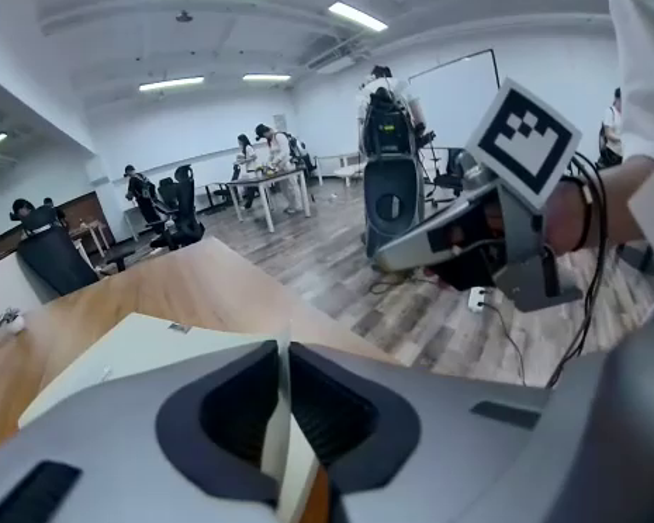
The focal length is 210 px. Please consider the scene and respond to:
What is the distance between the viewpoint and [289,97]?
5108 millimetres

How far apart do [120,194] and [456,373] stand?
5.589 metres

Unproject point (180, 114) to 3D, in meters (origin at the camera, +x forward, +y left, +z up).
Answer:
(3.319, 3.153, 3.302)

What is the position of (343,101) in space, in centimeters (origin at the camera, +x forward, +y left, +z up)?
(432.3, -56.1, 378.1)

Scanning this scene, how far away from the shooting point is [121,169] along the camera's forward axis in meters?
2.817

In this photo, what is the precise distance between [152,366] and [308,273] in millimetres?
1656

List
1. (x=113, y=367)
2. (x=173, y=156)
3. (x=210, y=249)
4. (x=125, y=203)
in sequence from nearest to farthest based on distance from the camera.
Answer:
(x=113, y=367) → (x=210, y=249) → (x=125, y=203) → (x=173, y=156)

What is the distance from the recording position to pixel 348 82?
3.998 m

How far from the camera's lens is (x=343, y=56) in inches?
127.85

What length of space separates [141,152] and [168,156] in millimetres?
606

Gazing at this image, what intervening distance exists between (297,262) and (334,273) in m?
0.417

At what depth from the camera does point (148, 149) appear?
310.0 centimetres

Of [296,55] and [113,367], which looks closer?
[113,367]

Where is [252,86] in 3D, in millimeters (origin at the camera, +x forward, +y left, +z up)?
(4187, 1752, 4574)

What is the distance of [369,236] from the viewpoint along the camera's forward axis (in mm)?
1684

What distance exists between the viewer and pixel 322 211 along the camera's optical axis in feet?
10.872

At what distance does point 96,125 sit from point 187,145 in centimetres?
209.0

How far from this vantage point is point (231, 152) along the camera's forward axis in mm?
4536

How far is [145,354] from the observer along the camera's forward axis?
0.179m

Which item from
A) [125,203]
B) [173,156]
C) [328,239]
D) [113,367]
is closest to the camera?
[113,367]

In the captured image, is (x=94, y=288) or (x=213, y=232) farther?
(x=213, y=232)

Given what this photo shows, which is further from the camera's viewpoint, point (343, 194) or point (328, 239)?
point (343, 194)

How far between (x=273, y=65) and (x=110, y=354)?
5.821 m
